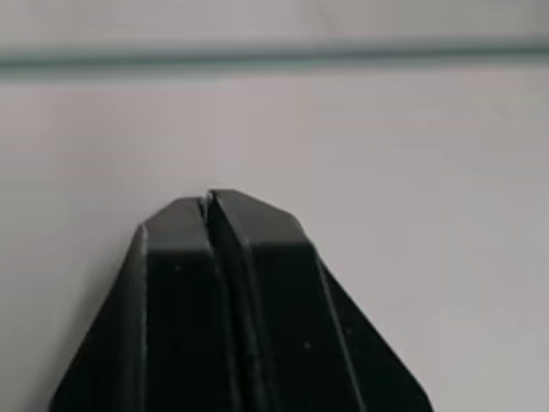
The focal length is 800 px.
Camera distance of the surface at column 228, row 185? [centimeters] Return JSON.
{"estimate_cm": 10.6}
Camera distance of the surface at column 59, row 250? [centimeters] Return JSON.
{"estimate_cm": 9.6}
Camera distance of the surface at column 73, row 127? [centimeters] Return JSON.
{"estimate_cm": 10.5}
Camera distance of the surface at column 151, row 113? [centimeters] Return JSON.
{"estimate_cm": 10.9}
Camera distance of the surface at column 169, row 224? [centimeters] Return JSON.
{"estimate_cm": 9.0}
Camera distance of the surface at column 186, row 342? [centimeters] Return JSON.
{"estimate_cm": 6.6}
